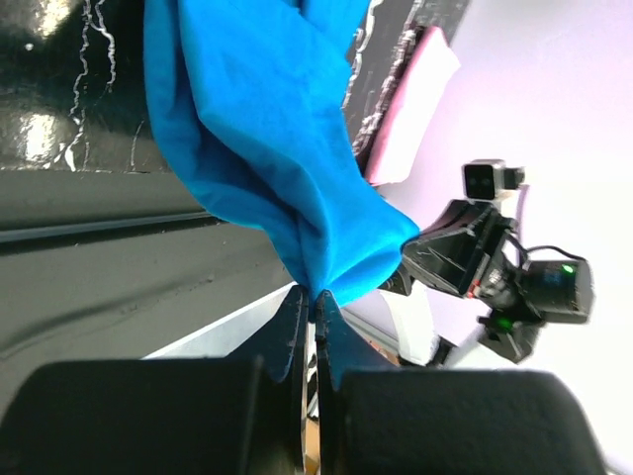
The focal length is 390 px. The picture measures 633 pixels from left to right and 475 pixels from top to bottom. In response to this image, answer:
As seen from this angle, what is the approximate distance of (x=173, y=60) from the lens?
0.560ft

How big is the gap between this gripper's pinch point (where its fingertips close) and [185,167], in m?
0.079

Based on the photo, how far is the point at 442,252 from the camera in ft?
1.251

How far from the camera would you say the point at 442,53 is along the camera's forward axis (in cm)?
60.9

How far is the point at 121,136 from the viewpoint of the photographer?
20.7cm

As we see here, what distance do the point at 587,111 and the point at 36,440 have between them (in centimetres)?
88.5

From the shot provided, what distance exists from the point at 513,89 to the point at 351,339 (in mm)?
814

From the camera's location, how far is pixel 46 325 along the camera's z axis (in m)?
0.220

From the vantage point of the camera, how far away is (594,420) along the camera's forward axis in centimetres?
78.7

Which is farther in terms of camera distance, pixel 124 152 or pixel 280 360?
pixel 124 152

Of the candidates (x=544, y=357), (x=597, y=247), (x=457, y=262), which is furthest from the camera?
(x=544, y=357)

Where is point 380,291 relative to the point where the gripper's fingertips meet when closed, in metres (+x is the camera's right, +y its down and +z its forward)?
(0.093, 0.054, 0.416)

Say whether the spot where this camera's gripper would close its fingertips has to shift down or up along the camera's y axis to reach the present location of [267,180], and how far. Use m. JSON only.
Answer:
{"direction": "up", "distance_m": 0.045}

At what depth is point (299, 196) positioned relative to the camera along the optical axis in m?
0.154

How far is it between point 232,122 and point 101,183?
0.317ft

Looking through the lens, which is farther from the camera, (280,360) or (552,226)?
(552,226)

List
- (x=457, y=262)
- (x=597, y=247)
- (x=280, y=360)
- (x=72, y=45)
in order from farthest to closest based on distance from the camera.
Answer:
(x=597, y=247) > (x=457, y=262) > (x=72, y=45) > (x=280, y=360)

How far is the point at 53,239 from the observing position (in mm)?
202

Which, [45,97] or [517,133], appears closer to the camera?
[45,97]

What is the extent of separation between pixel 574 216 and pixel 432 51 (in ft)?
1.428

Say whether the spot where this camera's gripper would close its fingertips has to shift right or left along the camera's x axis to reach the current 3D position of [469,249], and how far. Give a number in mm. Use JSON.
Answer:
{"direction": "right", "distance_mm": 155}

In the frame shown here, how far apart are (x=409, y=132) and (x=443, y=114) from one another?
0.186 metres

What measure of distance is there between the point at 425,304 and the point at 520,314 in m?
0.166

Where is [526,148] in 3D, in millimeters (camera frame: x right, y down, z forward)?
(410, -181, 751)

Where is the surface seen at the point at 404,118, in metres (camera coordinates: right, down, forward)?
(0.135, -0.193, 0.603)

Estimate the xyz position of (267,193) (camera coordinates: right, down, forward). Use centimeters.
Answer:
(-2.1, -2.0, 16.4)

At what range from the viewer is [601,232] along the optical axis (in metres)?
0.725
